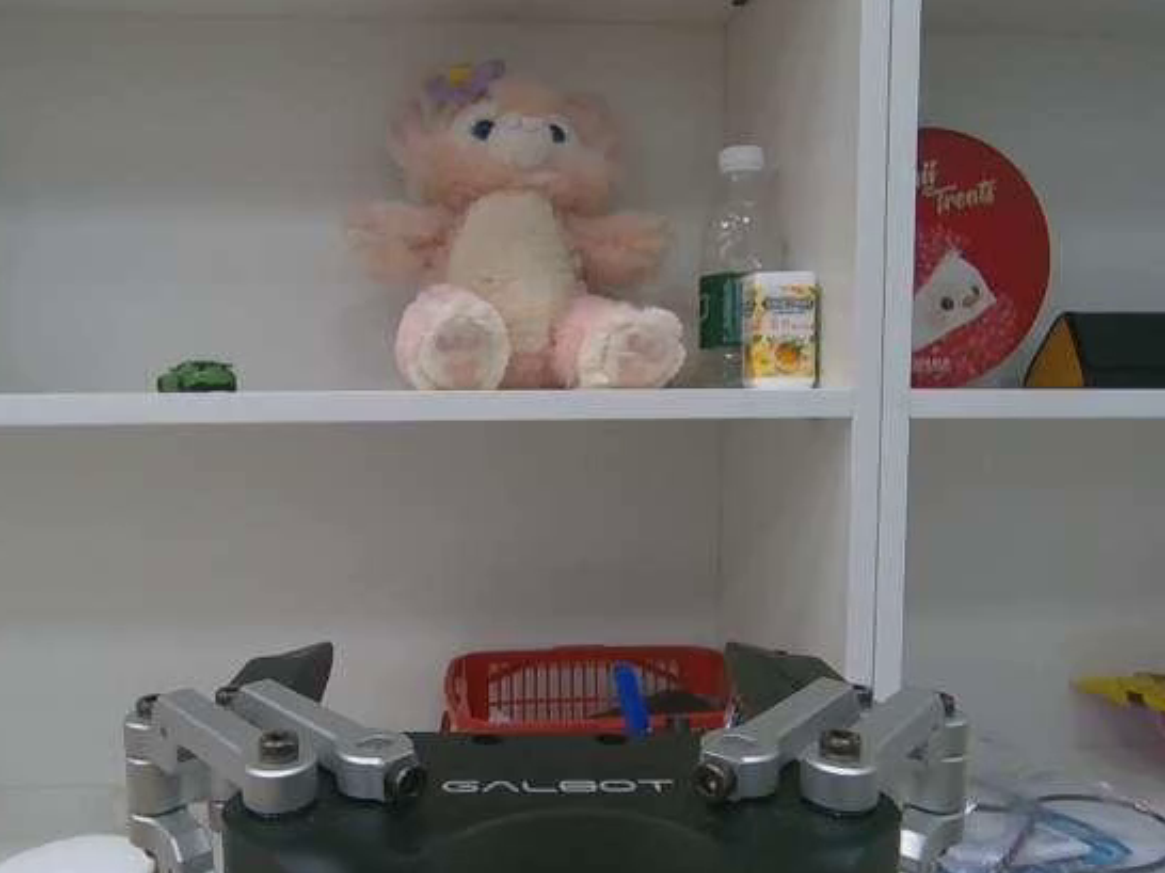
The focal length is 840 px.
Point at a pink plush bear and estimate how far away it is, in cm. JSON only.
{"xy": [506, 240], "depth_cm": 62.5}
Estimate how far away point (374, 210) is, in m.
0.636
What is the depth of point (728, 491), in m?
0.757
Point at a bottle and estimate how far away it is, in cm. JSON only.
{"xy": [743, 242], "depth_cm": 61.4}
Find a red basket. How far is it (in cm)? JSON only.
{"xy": [500, 690], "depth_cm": 75.6}
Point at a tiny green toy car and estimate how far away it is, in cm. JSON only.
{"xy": [220, 374], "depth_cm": 59.3}
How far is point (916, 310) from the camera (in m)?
0.696
